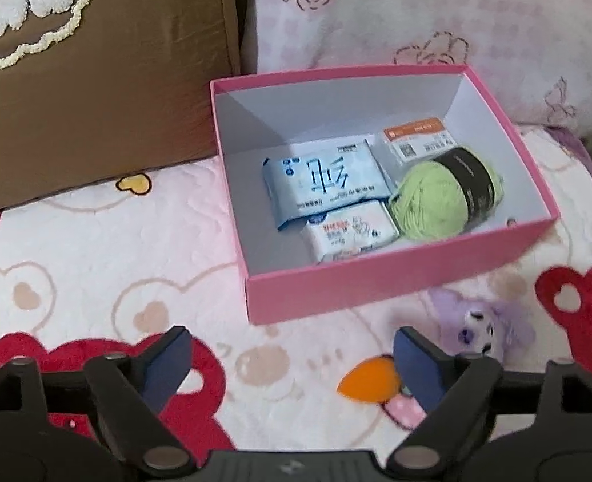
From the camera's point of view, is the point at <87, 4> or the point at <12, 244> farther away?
the point at <12, 244>
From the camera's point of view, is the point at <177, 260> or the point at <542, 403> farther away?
the point at <177, 260>
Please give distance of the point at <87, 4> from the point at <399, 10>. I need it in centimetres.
29.2 cm
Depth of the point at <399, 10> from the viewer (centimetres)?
37.0 cm
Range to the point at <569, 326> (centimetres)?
39.1 cm
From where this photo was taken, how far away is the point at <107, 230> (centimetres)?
40.9 cm
